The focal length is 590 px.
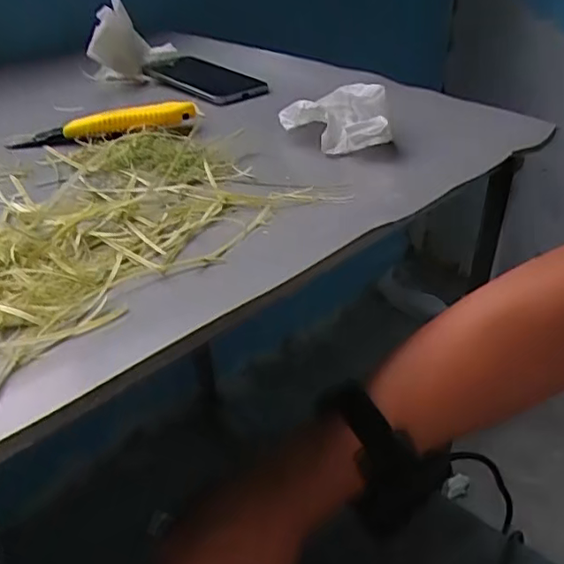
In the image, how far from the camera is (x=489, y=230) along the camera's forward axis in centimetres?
52.9

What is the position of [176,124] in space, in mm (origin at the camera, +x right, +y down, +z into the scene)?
(-99, -148, 552)

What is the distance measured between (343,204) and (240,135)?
0.558 ft

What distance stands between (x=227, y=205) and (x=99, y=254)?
0.329ft

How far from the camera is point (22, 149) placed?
53.1cm

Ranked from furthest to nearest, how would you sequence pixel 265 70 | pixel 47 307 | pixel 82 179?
pixel 265 70 → pixel 82 179 → pixel 47 307

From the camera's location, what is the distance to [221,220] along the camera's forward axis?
40.8 centimetres

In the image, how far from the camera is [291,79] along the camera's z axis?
749 millimetres

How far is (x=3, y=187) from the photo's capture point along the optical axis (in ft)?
1.533

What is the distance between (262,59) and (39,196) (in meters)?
0.404

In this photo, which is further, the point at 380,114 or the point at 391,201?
the point at 380,114

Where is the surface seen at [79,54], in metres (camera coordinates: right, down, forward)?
(-0.238, -0.267, 0.691)

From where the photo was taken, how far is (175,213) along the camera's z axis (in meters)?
0.418

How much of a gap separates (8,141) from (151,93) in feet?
0.653

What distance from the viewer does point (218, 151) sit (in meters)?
0.507

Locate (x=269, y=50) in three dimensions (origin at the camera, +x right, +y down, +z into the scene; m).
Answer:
(-0.016, -0.296, 0.754)

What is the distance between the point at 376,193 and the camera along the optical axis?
0.425 meters

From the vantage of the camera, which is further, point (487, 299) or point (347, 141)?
point (347, 141)

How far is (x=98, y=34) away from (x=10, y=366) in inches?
18.85

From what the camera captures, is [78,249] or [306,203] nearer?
[78,249]

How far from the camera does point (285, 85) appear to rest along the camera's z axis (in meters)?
0.764

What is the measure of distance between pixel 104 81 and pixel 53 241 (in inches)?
15.18

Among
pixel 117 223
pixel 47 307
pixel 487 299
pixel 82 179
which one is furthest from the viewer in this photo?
pixel 82 179
